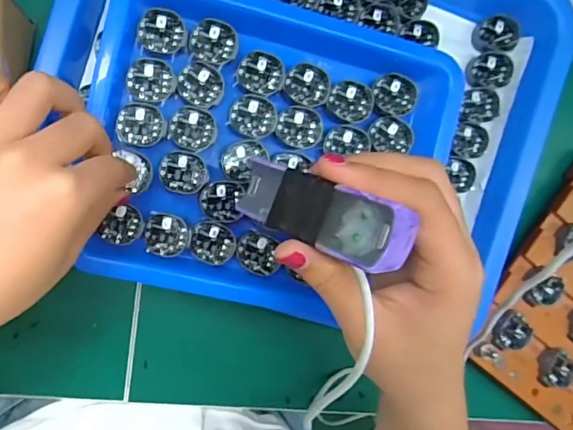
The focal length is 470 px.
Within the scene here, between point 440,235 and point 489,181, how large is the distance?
193 mm

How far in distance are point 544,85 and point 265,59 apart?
7.80 inches

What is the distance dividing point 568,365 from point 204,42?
34.8cm

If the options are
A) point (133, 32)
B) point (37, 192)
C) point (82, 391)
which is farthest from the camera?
point (82, 391)

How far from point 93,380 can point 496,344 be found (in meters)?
0.29

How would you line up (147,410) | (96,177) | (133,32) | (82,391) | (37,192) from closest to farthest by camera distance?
1. (37,192)
2. (96,177)
3. (133,32)
4. (82,391)
5. (147,410)

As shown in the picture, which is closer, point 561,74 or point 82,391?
point 82,391

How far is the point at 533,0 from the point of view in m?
0.36

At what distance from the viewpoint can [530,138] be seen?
359 mm

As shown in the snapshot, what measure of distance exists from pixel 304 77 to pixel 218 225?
105 millimetres

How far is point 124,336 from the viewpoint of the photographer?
31.2 centimetres

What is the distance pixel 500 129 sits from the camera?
1.209ft

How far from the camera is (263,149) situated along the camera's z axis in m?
0.29

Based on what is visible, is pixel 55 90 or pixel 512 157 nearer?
pixel 55 90

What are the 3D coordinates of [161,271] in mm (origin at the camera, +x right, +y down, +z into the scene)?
(-76, 34, 279)

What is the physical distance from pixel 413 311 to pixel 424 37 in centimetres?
22.0

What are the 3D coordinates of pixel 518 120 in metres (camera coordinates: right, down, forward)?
(0.156, -0.066, 0.363)

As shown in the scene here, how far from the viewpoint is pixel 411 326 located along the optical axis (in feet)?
0.69

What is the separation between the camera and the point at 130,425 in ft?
1.12

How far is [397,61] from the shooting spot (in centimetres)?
32.1

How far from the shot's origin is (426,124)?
1.050 ft

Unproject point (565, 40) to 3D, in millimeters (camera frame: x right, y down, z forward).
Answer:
(181, -117, 354)

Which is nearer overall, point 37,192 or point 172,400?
point 37,192
